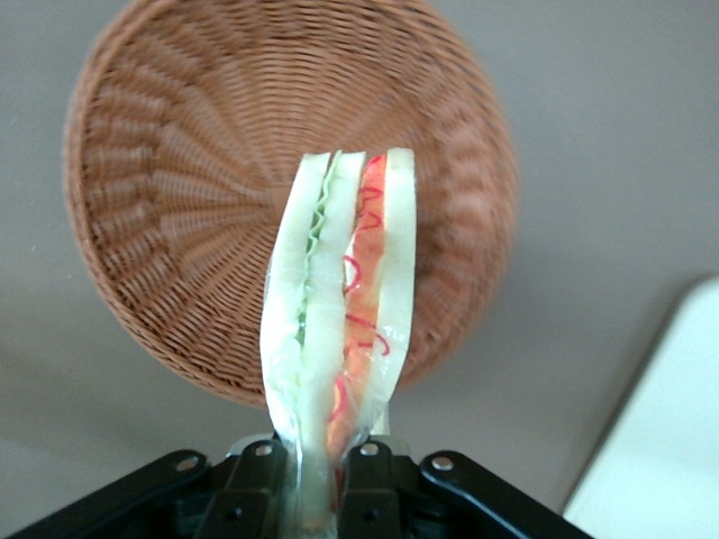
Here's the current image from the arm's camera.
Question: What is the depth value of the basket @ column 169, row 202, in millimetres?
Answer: around 332 mm

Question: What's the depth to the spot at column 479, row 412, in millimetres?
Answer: around 367 mm

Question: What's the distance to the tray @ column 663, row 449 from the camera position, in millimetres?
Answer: around 357 mm

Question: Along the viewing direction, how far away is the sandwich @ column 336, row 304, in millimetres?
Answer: around 133 mm

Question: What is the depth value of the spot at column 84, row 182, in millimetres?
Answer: around 290 mm

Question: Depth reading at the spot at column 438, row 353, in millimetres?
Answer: around 295 mm

